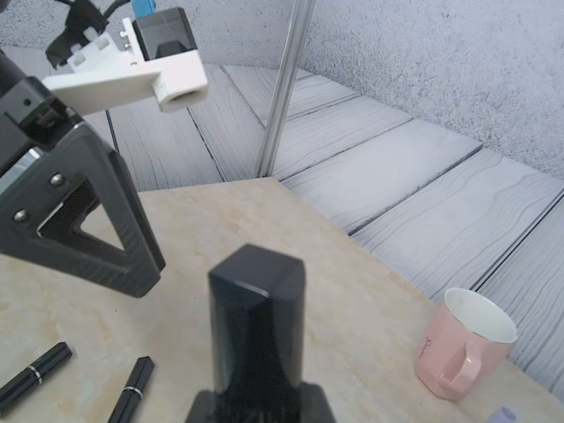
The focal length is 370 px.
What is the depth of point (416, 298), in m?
0.600
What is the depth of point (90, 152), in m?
0.171
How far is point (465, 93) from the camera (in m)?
0.577
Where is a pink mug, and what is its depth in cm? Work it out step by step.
Location: (470, 337)
Endpoints: (437, 396), (489, 300)
Span in pixels = √((489 − 437)² + (396 − 300)²) = 109 px
Physical span ≈ 12.8 cm
Depth = focal length × physical span / span in pixels = 370 × 12.8 / 109 = 43.4 cm
